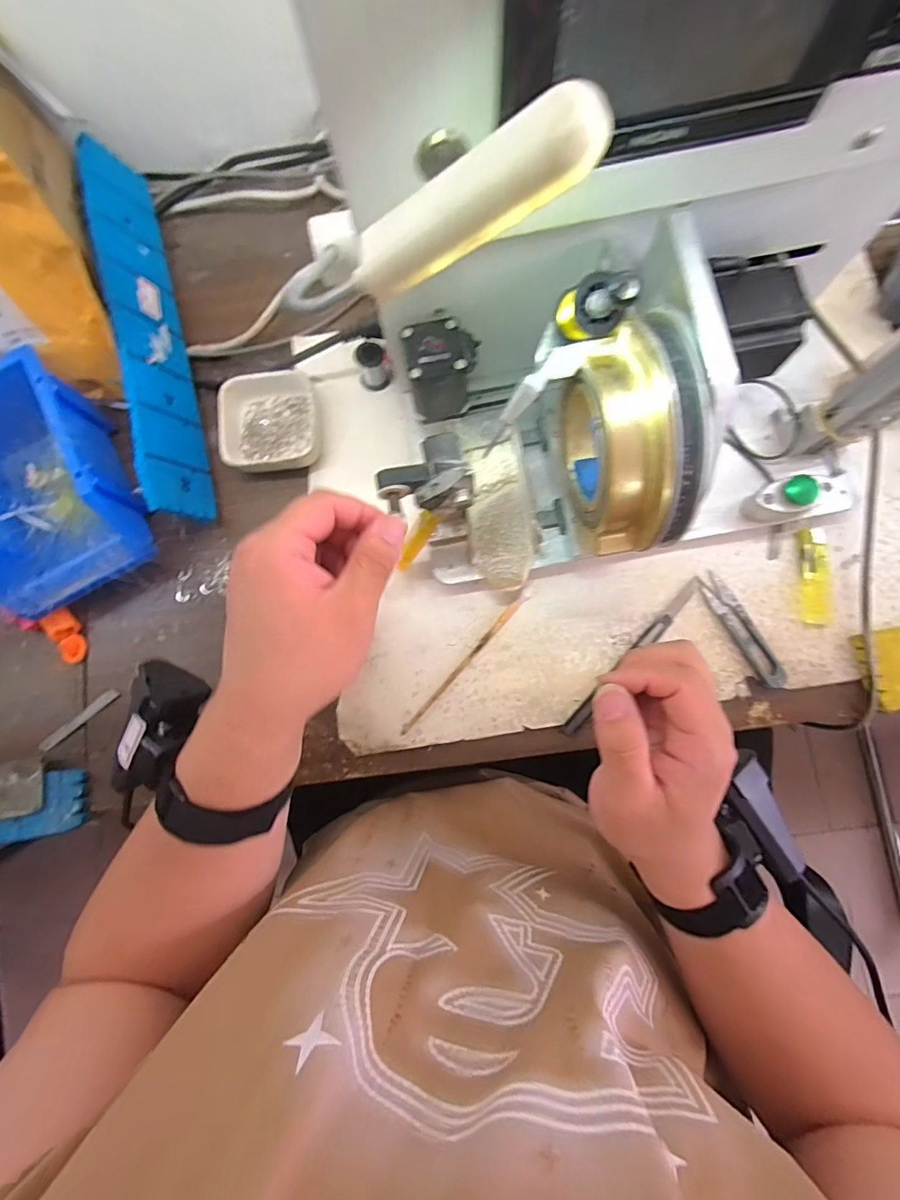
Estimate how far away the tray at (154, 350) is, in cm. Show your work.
Edge pixels: (103, 145), (181, 517)
True span ≈ 33.1 cm
Apparent span = √((181 - 103)² + (517 - 145)²) = 380 px
Focal length ≈ 490 px
Distance = focal length · true span / apparent span = 490 · 33.1 / 380 = 42.7 cm
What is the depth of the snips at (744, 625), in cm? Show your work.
Edge pixels: (704, 574), (781, 688)
True span ≈ 11.1 cm
Apparent span = √((781 - 704)² + (688 - 574)²) = 138 px
Distance = focal length · true span / apparent span = 490 · 11.1 / 138 = 39.4 cm
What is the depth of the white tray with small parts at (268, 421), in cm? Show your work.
Edge pixels: (217, 423), (321, 423)
True span ≈ 9.3 cm
Apparent span = 321 - 217 = 104 px
Distance = focal length · true span / apparent span = 490 · 9.3 / 104 = 43.8 cm
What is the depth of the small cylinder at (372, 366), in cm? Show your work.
Edge pixels: (365, 340), (381, 391)
True span ≈ 4.7 cm
Apparent span = √((381 - 365)² + (391 - 340)²) = 53 px
Distance = focal length · true span / apparent span = 490 · 4.7 / 53 = 43.5 cm
